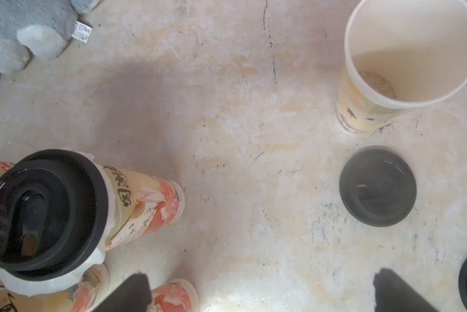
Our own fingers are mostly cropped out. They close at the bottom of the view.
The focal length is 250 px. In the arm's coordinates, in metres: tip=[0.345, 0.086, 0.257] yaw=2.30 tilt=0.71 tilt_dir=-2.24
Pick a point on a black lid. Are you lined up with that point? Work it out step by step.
Black lid: at (45, 208)
Spot straight below the gripper: (287, 236)
Offset right in the image ≈ -0.164 m
Offset up in the image ≈ 0.028 m
Image right, in the arm's axes = (cos(yaw), sin(yaw)) = (cos(2.30), sin(2.30)) = (-0.666, 0.746)
Image up, in the arm's axes = (-sin(yaw), cos(yaw)) = (-0.746, -0.666)
Move = offset right × image right + offset up × image up = -0.164 × (-0.666, 0.746) + 0.028 × (-0.746, -0.666) = (0.088, -0.141) m
Target = tip + move = (0.345, 0.086) + (0.088, -0.141) = (0.433, -0.055) m
Length of the move = √(0.088² + (-0.141)²) = 0.166 m
Lined up (within 0.02 m)? 0.166 ≥ 0.02, so no
